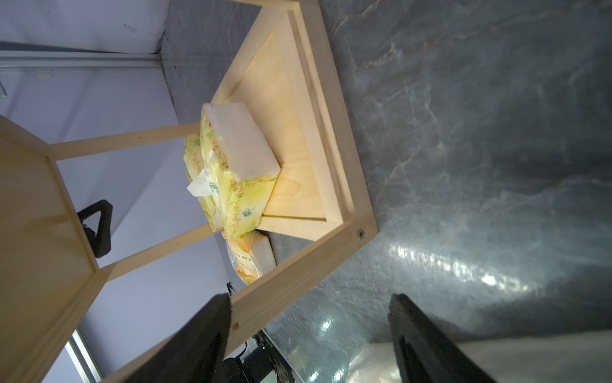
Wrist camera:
Lateral offset, tool tip to the leg at (298, 275), in centimeters?
=> left: 0.6 centimeters
Distance the end effector must still advance to come level with the leg at (298, 275), in centimeters?
=> 2.9 centimeters
